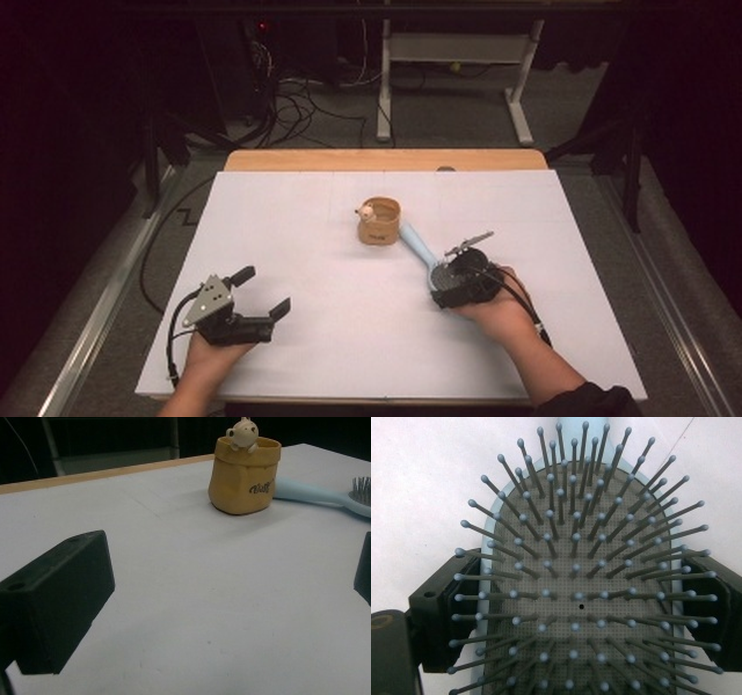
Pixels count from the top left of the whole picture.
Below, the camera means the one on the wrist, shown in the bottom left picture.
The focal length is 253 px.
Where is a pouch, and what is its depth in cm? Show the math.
Pixel: (244, 475)
Edges: (212, 470), (274, 480)
Span in the image = sqrt((274 - 212)**2 + (480 - 470)**2) = 63 px
True span ~ 7.5 cm
Depth = focal length * true span / span in the image = 253 * 7.5 / 63 = 30.1 cm
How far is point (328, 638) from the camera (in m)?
0.168
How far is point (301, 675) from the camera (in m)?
0.145
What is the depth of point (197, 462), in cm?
48.0
